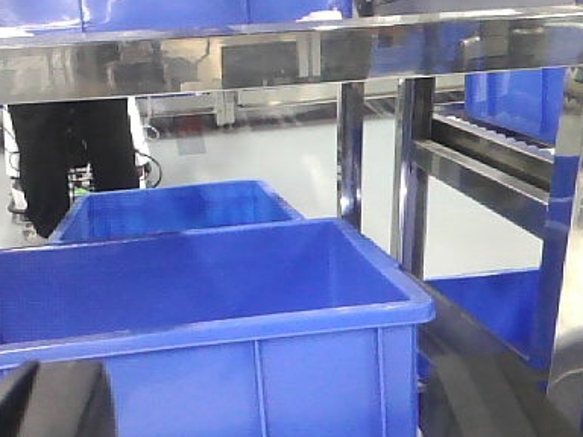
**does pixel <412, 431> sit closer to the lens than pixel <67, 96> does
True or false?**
False

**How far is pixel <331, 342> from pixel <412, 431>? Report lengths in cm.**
Approximately 11.0 centimetres

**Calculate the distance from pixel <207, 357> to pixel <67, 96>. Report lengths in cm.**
Approximately 22.3 centimetres

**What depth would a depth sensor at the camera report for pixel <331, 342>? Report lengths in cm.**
Approximately 58.9 centimetres

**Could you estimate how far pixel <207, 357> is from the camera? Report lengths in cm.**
Approximately 57.2 centimetres

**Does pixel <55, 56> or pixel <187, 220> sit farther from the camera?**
Pixel <187, 220>

